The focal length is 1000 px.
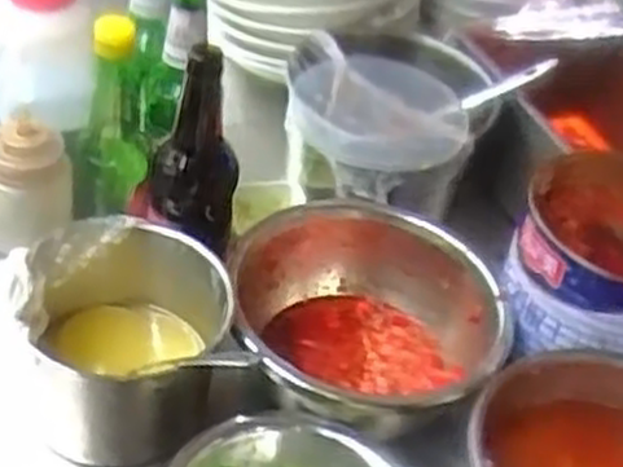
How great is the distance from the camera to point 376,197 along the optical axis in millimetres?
882

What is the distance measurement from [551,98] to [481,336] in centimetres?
37.4

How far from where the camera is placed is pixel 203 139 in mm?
734

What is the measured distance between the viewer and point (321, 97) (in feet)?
2.86

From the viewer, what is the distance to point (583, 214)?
79.9 cm

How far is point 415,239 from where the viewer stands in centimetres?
80.4

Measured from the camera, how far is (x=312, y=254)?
0.83m

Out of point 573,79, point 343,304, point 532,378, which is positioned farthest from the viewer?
point 573,79

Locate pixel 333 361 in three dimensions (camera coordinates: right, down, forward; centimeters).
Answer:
(1.8, 10.6, 83.9)

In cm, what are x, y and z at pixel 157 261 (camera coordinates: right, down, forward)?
(-12.0, 2.2, 77.5)

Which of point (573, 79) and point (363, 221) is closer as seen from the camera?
point (363, 221)

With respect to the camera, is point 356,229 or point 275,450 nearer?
point 275,450

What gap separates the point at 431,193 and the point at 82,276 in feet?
1.04

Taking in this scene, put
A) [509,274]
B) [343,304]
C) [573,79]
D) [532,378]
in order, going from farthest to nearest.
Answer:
[573,79] > [343,304] > [509,274] > [532,378]

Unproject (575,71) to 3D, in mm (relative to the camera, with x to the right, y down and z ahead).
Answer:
(266, -164, 1024)

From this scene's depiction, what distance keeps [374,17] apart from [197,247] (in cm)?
40.5

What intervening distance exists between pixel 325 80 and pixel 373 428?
1.070 feet

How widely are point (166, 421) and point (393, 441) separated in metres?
0.17

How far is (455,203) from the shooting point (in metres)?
1.03

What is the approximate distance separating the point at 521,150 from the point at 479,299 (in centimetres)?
22.4

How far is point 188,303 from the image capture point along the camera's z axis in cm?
78.8

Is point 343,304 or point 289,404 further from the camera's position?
point 343,304

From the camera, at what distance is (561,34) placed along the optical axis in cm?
101.0
